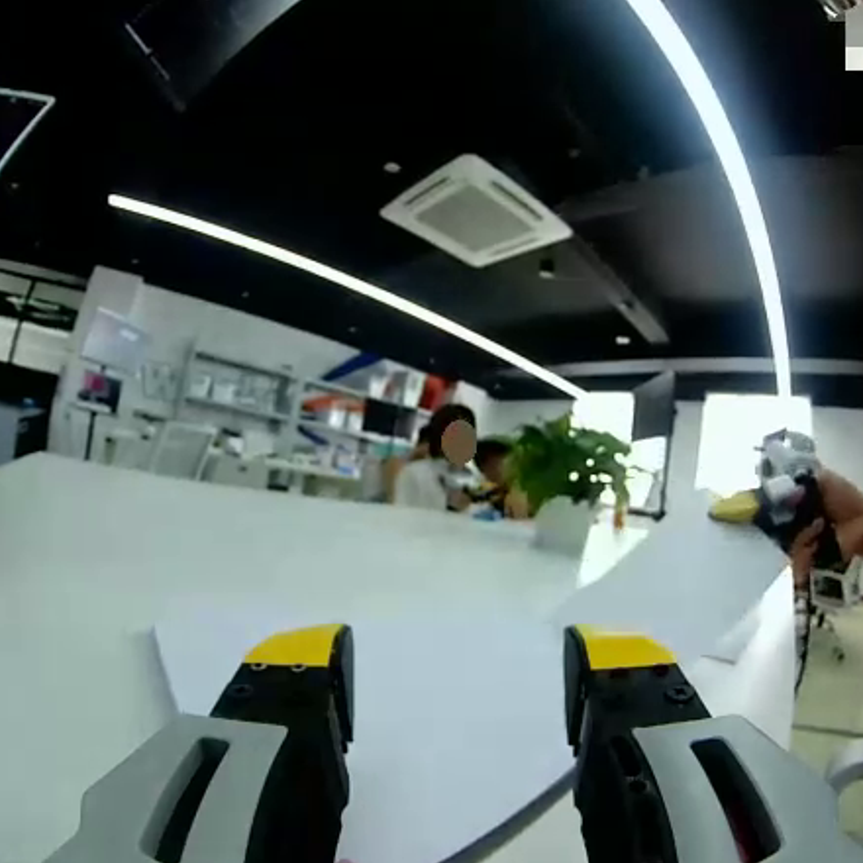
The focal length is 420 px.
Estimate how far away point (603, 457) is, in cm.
90.2
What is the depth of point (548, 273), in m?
3.04
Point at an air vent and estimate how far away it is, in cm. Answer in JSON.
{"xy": [465, 210], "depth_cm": 227.4}
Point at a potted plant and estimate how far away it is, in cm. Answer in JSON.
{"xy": [561, 465], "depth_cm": 90.7}
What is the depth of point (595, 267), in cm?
310.9
